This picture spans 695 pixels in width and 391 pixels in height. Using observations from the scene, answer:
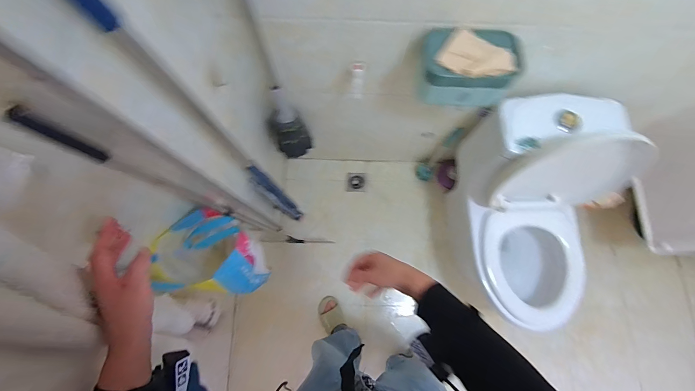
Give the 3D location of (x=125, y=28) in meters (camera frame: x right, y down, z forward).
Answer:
(-0.260, -0.195, 0.357)

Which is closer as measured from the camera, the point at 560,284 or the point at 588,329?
the point at 560,284

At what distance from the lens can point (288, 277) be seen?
1.477m

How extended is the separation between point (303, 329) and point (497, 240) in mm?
946

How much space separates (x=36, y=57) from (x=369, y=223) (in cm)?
131.8

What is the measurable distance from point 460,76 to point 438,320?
53.5cm

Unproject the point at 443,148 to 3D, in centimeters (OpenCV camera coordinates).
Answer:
(42.7, -20.7, 135.6)

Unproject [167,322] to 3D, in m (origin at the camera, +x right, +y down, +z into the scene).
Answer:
(-0.316, 0.223, 0.536)

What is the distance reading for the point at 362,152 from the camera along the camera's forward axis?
1393 millimetres

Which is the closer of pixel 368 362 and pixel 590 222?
pixel 368 362

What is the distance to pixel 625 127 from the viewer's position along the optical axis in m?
0.873

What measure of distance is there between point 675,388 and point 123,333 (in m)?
2.184

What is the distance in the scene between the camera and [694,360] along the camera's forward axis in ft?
4.675

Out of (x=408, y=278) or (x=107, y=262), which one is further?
(x=408, y=278)

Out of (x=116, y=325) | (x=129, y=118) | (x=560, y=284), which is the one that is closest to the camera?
(x=116, y=325)

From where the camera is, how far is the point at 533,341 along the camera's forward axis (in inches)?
52.78

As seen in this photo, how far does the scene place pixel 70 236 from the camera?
564 mm

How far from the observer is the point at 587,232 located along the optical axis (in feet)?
5.103

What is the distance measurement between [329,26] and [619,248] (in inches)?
66.49

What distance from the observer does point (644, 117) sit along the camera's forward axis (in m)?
1.209

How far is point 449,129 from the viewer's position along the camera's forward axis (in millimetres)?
1267

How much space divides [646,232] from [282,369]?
162.4 cm

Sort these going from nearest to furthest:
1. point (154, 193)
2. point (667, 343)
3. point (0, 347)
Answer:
point (0, 347), point (154, 193), point (667, 343)
